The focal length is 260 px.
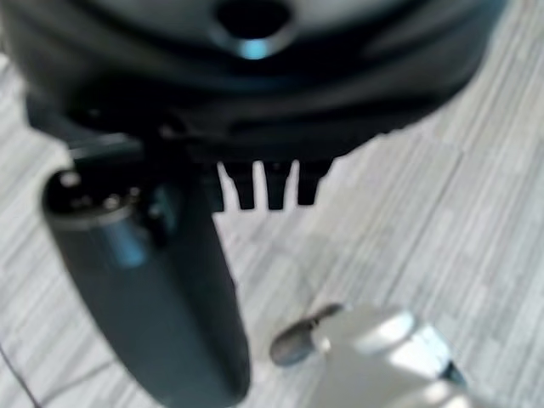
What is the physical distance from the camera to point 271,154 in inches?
2.86

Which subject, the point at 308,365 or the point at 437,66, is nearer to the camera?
the point at 437,66

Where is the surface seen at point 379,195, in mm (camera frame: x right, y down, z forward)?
(271, -41, 640)

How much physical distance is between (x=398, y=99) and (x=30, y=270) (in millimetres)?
865

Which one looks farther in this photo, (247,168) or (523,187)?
(523,187)

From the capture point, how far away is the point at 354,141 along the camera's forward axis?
0.067 metres

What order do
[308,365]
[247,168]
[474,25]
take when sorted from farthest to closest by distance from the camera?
1. [308,365]
2. [247,168]
3. [474,25]

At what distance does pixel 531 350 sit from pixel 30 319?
3.754ft

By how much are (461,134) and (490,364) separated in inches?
21.57

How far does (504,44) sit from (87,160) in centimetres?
108.7

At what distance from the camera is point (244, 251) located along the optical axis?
2.040 feet

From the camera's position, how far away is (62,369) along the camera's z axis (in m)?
0.575

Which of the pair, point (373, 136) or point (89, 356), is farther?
point (89, 356)

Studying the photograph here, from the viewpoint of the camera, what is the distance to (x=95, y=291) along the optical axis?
0.068m

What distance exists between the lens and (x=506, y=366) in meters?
0.540

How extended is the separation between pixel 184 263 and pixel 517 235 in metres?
0.815

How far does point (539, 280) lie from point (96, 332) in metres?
1.029

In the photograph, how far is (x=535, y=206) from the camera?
0.625 m

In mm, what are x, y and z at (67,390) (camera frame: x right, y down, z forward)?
(-455, 398, 564)

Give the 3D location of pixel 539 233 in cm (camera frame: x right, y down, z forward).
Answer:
(64.5, 5.0, 60.9)

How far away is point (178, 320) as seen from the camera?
0.077m

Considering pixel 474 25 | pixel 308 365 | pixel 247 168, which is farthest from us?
pixel 308 365

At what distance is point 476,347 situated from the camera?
553 millimetres
